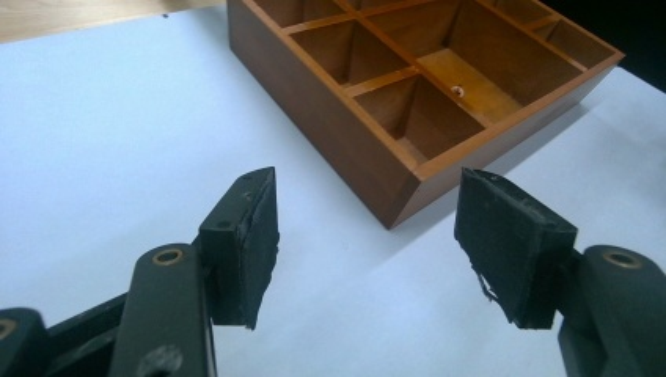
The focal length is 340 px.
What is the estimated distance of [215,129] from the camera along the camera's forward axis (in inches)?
8.88

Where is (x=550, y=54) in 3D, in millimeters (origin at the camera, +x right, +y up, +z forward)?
(169, 105, 263)

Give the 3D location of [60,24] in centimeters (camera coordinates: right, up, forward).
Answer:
(-22.6, 13.6, 28.1)

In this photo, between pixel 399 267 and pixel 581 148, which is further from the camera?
pixel 581 148

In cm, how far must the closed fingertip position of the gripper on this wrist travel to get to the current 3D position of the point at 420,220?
11.0

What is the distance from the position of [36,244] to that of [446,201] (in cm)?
22.7

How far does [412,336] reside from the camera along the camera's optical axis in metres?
0.168

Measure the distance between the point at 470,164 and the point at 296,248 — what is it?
0.113 meters

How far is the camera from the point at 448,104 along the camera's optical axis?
0.670 ft

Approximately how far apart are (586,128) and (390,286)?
252 mm

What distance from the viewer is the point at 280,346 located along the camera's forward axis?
155 mm

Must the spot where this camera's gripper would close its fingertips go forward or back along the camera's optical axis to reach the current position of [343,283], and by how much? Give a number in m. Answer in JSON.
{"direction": "forward", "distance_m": 0.067}

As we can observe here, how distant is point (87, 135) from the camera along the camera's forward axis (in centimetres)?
20.6

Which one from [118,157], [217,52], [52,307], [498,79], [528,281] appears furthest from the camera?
[498,79]

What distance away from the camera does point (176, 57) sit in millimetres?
261

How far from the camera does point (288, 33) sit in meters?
0.212

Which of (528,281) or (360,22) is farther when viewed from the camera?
(360,22)

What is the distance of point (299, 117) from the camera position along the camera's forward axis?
22.9cm

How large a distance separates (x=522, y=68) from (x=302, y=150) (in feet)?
0.662

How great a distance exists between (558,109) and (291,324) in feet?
0.815

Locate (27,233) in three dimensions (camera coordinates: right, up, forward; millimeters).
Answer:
(-150, -22, 166)

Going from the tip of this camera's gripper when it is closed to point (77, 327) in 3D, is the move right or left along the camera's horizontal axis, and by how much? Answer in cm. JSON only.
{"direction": "left", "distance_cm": 5.6}

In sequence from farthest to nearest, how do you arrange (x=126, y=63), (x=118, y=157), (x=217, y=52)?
(x=217, y=52) → (x=126, y=63) → (x=118, y=157)

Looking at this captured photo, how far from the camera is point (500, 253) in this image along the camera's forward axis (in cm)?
8.3

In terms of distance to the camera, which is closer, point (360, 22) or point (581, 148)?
point (360, 22)

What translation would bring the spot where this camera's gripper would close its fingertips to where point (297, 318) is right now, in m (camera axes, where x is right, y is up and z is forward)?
(-0.027, -0.060, 0.053)

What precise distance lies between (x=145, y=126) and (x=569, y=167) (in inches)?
12.20
